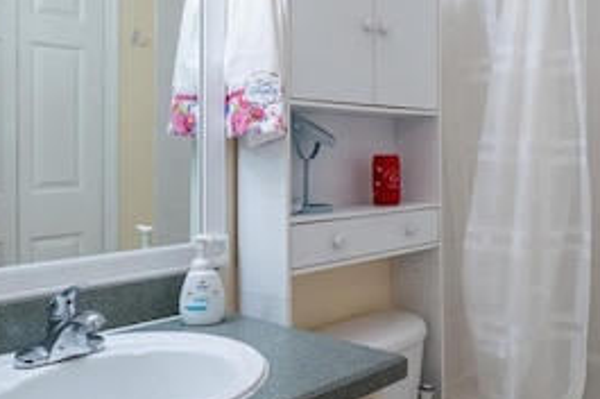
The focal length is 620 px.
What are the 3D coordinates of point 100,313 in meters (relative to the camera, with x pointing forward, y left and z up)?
(1.34, 0.38, -0.22)

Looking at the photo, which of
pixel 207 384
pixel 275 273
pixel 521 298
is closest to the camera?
pixel 207 384

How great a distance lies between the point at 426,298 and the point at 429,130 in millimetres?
498

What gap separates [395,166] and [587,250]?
614 millimetres

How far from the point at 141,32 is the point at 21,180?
385 mm

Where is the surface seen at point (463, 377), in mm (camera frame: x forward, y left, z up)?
(2049, -556, -589)

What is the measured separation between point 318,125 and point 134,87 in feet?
1.63

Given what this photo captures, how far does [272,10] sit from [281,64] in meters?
0.12

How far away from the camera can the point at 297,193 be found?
1.64 meters

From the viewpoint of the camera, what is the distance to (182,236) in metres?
1.47

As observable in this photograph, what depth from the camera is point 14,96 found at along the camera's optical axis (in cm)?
126

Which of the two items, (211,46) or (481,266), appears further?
(481,266)

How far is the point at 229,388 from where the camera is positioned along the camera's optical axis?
1002 millimetres

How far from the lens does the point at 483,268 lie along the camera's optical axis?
1.80 m

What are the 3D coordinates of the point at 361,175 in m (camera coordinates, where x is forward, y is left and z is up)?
(1.81, -0.19, 0.07)

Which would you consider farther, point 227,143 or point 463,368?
point 463,368

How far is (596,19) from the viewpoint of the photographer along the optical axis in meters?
2.27

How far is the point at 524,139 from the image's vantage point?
169 centimetres

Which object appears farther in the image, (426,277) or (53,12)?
(426,277)

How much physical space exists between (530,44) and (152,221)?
1.12 m

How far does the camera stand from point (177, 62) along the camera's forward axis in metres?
1.43

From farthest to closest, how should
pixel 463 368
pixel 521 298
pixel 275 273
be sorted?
pixel 463 368, pixel 521 298, pixel 275 273

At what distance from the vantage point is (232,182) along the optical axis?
1513mm
